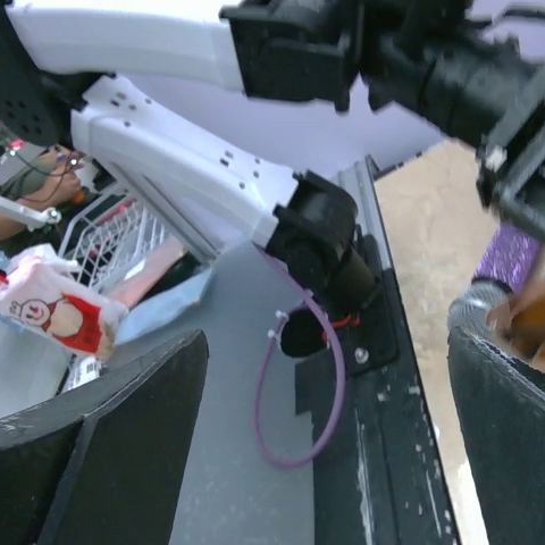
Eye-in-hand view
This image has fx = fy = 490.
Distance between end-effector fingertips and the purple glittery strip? Roughly 32.5 cm.
